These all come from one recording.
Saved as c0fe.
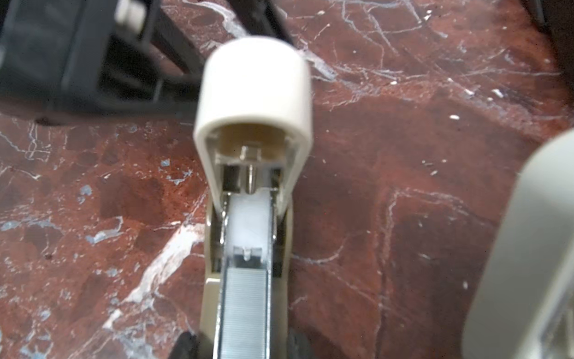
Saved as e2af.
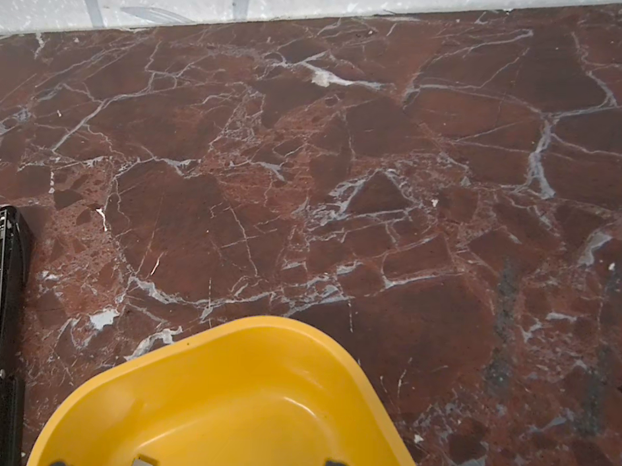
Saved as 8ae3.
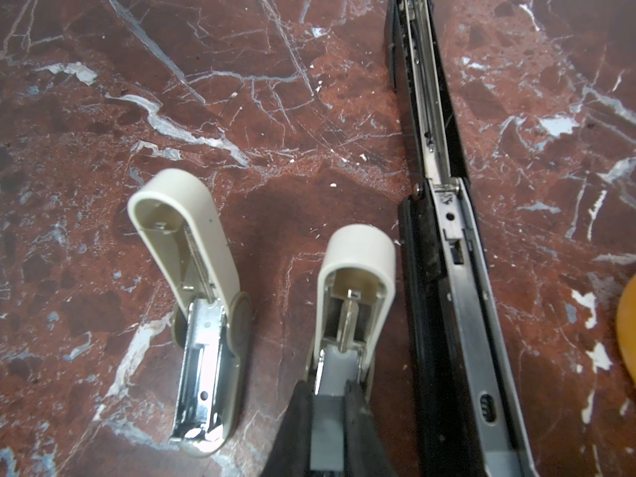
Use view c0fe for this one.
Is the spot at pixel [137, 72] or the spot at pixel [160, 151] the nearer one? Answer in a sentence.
Out of the spot at pixel [137, 72] and the spot at pixel [160, 151], closest to the camera is the spot at pixel [137, 72].
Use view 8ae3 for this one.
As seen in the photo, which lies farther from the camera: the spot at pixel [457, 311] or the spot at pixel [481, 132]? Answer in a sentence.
Comparing the spot at pixel [481, 132] and the spot at pixel [457, 311], the more distant object is the spot at pixel [481, 132].
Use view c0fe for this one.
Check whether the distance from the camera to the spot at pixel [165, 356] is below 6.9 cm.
No
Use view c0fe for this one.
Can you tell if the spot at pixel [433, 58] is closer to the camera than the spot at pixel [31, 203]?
No
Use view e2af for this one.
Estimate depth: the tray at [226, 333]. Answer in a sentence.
The camera sees the tray at [226, 333] at a depth of 22.2 cm.
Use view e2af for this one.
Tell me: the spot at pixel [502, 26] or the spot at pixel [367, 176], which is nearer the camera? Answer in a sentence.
Of the spot at pixel [502, 26] and the spot at pixel [367, 176], the camera is closer to the spot at pixel [367, 176].
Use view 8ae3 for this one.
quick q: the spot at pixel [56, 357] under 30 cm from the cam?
Yes
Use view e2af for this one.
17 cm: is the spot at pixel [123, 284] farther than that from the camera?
Yes
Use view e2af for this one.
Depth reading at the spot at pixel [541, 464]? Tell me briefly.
The spot at pixel [541, 464] sits 26.1 cm from the camera.
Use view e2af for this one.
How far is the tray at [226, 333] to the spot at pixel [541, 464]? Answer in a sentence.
Going straight from the tray at [226, 333] to the spot at pixel [541, 464] covers 16.8 cm.
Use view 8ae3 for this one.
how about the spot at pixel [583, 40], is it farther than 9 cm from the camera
Yes
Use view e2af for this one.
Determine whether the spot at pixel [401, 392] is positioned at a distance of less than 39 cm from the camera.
Yes
